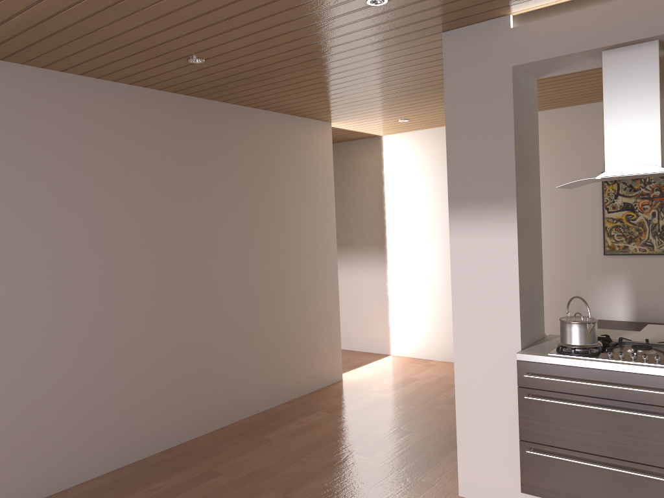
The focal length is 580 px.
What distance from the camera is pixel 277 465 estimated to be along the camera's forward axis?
3943 millimetres

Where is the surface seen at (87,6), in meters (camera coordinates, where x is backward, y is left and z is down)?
(-2.70, 1.15, -1.14)

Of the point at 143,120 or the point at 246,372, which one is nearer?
the point at 143,120

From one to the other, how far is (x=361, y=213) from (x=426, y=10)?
442 cm

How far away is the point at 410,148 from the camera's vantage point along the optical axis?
268 inches

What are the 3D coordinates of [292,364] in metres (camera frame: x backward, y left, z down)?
(-5.46, 0.37, 1.10)

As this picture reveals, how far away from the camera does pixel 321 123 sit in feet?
19.2

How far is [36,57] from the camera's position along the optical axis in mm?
3410

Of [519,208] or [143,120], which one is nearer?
[519,208]

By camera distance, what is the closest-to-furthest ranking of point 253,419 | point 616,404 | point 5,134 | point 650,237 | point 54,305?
point 616,404 < point 5,134 < point 54,305 < point 253,419 < point 650,237

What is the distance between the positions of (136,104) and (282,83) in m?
1.07

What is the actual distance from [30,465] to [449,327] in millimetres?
4464

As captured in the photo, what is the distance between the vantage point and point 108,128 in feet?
13.1

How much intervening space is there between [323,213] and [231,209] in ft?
4.06

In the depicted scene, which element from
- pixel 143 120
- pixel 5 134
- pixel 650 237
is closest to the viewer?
pixel 5 134

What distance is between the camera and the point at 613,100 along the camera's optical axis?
2.84 metres

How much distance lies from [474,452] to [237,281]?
2.46 m

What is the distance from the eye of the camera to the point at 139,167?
417 cm

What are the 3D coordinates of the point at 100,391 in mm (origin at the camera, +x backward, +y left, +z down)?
(-3920, 1576, 975)

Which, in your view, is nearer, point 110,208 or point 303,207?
point 110,208

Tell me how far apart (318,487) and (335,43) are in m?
2.71

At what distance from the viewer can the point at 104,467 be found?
3.94 m

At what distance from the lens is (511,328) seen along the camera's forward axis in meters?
3.14
